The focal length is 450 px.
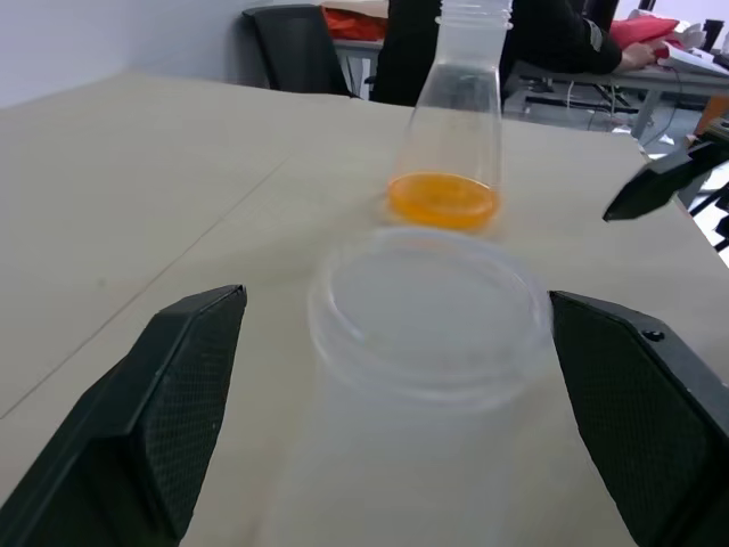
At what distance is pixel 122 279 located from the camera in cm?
29.3

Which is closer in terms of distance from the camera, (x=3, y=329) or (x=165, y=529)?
(x=165, y=529)

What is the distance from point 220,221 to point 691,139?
325 millimetres

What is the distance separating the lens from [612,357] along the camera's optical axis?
0.254 feet

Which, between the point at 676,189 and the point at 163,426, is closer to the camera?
the point at 163,426

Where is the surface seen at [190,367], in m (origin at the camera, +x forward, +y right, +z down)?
(0.070, -0.027, 0.014)

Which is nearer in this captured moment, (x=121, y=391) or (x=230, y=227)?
(x=121, y=391)

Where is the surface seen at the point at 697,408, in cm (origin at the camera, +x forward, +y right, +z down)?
(6.0, 4.5, 1.8)

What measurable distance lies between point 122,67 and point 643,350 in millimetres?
881

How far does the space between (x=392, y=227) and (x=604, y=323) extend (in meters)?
0.28

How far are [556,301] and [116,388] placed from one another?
8.8 cm

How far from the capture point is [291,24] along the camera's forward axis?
1050mm

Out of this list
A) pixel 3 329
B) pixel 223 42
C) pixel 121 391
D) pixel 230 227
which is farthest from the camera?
pixel 223 42

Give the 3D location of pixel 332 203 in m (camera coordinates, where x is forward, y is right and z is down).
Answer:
(0.394, -0.028, -0.064)

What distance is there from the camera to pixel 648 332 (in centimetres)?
7.3

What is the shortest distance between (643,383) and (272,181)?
0.39m

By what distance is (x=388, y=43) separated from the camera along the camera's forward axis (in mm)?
904

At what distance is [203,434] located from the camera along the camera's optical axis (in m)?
0.07

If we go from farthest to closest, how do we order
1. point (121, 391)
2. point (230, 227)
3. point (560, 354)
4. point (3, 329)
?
point (230, 227)
point (3, 329)
point (560, 354)
point (121, 391)

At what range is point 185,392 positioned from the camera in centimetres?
6.8

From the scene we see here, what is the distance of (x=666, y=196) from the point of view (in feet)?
0.86

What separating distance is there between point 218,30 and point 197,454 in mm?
1009

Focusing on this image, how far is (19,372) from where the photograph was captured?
0.23m
